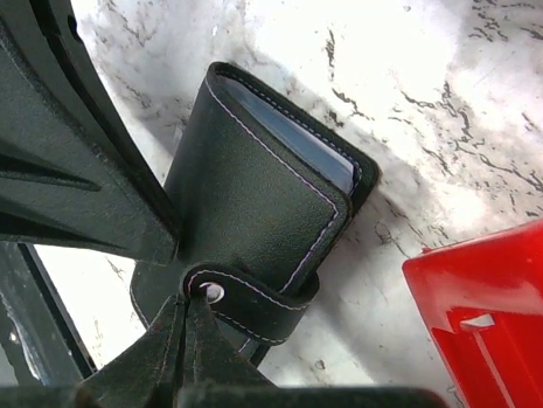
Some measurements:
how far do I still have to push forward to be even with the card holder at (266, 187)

1.8 cm

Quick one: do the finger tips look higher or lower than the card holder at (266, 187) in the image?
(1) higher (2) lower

2

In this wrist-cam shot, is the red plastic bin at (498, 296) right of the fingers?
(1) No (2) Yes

2

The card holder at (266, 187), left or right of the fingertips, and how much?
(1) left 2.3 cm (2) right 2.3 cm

2

